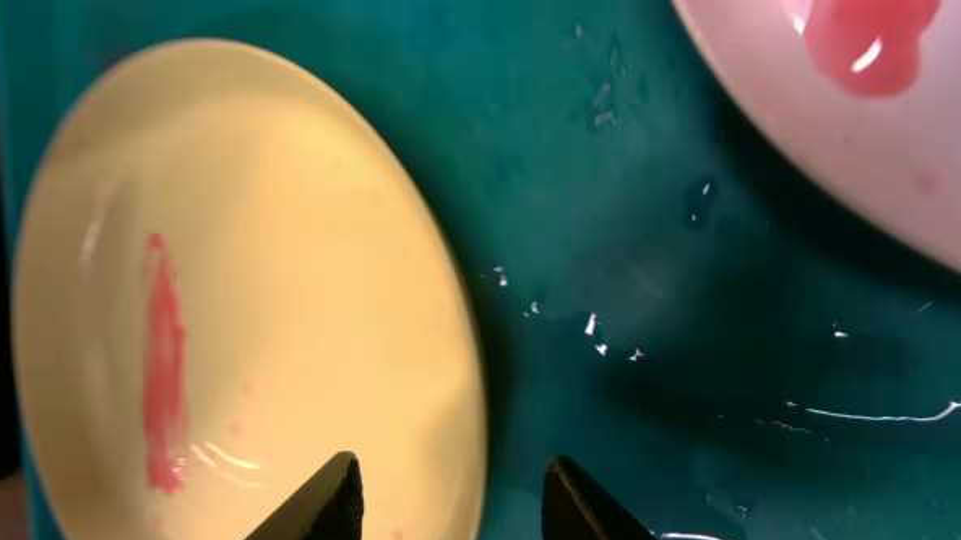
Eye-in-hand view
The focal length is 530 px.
- the red blob forward offset from the jaw tips along the gripper's axis: 1 inch
- the red blob side relative to gripper (left/right): right
- gripper-frame vertical shift to the red blob: up 3 inches
